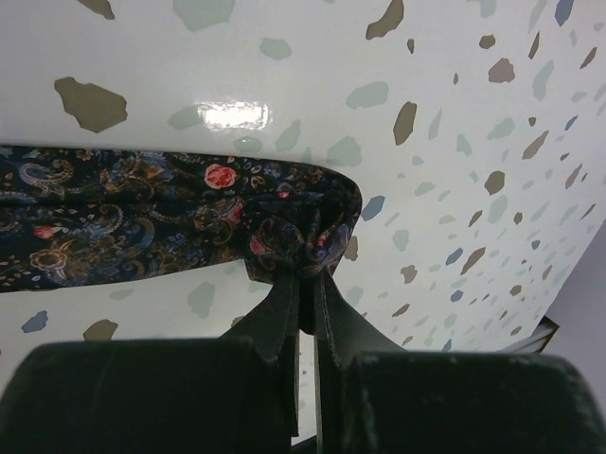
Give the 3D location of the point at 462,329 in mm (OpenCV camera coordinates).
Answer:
(140, 90, 342)

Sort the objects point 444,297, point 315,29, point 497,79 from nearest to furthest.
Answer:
point 315,29 < point 497,79 < point 444,297

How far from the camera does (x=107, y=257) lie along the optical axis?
0.427ft

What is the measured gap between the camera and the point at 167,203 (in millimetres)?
134

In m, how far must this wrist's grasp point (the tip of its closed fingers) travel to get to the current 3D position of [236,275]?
0.04

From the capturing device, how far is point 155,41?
0.11m

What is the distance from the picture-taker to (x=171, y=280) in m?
0.16

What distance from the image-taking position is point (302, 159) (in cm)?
16.0

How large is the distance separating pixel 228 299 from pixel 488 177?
17.2 centimetres

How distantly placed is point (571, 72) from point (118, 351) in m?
0.27

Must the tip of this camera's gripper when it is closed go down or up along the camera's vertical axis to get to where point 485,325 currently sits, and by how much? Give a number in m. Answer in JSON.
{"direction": "down", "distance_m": 0.074}

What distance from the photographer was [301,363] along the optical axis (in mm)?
246

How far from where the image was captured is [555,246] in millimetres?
341

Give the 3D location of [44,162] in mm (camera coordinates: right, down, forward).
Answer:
(-80, -21, 111)

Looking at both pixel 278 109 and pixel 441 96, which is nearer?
pixel 278 109

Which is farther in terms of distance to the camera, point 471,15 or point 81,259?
point 471,15

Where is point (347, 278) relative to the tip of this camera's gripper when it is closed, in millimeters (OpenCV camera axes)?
(23, 9, 71)

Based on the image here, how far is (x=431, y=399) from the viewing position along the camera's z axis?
3.1 centimetres

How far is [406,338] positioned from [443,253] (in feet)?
0.28

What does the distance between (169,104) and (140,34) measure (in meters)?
0.02

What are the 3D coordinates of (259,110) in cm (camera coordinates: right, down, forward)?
(-1.9, -4.6, 13.9)

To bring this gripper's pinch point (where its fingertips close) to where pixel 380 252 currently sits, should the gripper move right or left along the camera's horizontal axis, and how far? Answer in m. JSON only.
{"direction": "right", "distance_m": 0.043}

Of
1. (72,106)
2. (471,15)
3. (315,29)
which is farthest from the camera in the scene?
(471,15)

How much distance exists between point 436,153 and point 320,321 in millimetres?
139

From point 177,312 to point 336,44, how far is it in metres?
0.13

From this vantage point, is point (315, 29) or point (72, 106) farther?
point (315, 29)

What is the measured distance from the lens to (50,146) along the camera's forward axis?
114 millimetres
